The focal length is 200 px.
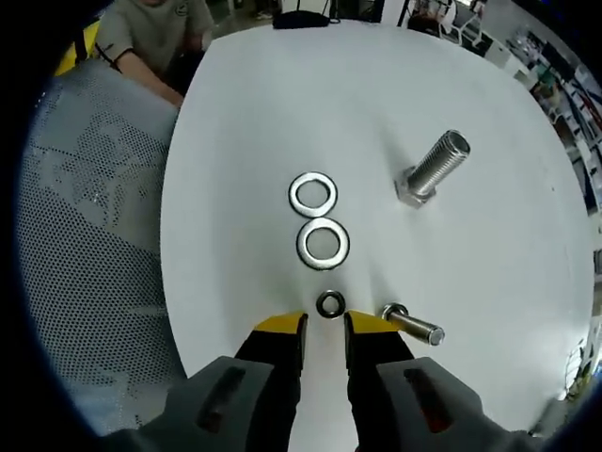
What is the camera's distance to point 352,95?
0.573 feet

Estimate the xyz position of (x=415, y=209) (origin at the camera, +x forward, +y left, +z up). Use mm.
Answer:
(142, -76, 12)

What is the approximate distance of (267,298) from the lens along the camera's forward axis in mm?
123

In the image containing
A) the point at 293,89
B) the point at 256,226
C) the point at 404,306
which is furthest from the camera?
the point at 293,89

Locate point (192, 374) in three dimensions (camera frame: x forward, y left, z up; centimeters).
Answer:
(10.2, 10.2, -12.1)

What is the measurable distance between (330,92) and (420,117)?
0.329 ft

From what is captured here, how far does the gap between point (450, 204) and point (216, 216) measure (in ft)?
0.627

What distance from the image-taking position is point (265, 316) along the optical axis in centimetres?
12.0

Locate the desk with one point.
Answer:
[489,113]

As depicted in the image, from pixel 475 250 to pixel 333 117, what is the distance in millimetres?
176

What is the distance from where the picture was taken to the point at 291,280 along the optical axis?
127 millimetres

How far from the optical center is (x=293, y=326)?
88mm

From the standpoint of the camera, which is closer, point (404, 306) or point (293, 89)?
point (404, 306)

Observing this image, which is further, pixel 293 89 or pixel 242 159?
pixel 293 89

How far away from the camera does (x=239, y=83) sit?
18.2 centimetres

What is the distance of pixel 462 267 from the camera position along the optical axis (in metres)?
0.130

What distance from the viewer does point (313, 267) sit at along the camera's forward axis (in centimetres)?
12.9
